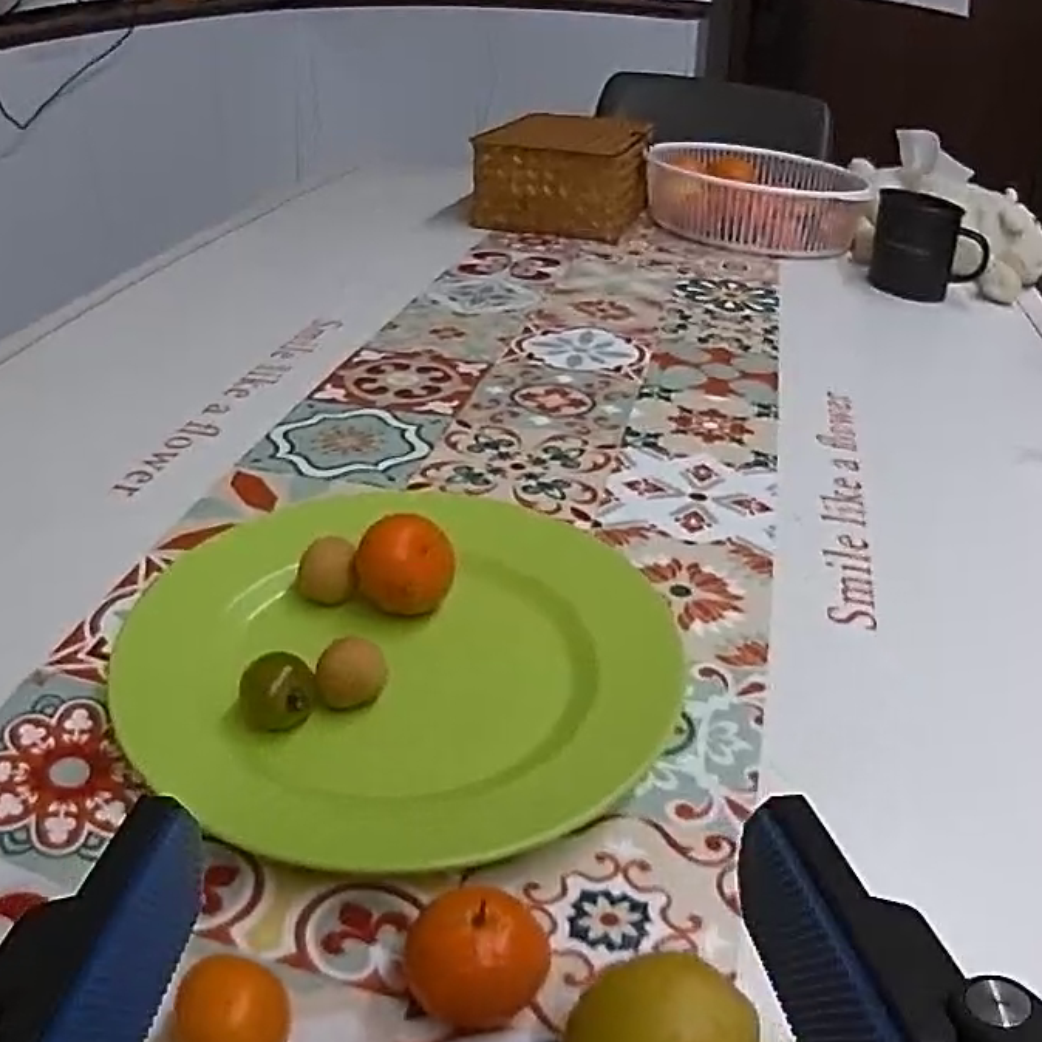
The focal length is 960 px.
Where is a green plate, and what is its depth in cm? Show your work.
Position in the image: (609, 664)
Opposite edges: (105, 689), (688, 675)
Apparent size = √((688 − 105)² + (689 − 675)²) = 583 px
Actual size ≈ 21.8 cm
Distance = focal length × actual size / apparent size = 960 × 21.8 / 583 = 35.9 cm
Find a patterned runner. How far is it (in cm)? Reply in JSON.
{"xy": [582, 401], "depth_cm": 59.9}
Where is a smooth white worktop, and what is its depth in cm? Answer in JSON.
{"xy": [996, 664], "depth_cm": 38.6}
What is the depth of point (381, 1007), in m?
0.26
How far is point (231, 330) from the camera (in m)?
0.70
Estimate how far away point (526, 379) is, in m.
0.62
